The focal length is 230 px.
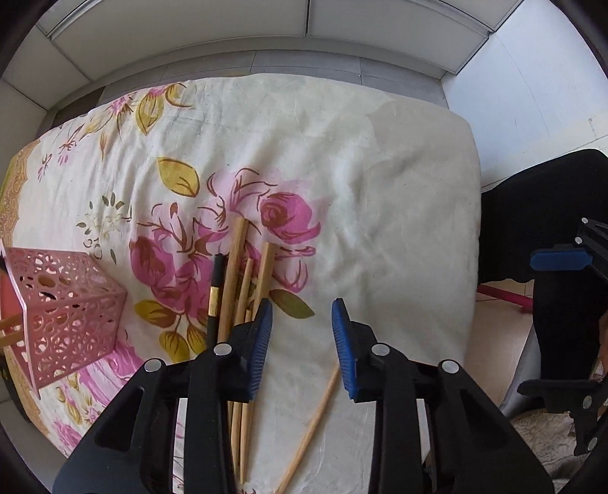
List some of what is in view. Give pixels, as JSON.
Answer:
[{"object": "gold band", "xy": [215, 292]}, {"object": "pink perforated holder", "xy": [64, 315]}]

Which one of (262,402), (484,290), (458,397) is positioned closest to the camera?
(458,397)

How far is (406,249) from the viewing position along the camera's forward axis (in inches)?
5.96

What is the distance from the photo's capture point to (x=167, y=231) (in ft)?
0.485

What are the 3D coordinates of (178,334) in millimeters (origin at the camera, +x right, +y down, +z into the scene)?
(-92, 63, 146)

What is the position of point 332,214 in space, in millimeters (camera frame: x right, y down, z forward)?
(19, -22, 151)

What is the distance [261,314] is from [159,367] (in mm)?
54

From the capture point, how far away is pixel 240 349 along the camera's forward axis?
0.081 m

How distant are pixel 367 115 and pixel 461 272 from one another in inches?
5.55

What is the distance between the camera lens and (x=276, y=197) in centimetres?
15.1

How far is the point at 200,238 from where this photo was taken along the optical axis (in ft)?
0.488

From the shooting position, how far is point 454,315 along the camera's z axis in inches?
5.91

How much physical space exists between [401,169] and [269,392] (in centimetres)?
18.7

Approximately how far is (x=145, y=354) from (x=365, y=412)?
0.597ft

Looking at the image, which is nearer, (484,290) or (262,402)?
(262,402)

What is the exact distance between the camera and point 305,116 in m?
0.152

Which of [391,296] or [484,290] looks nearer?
[391,296]

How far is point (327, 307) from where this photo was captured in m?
0.149
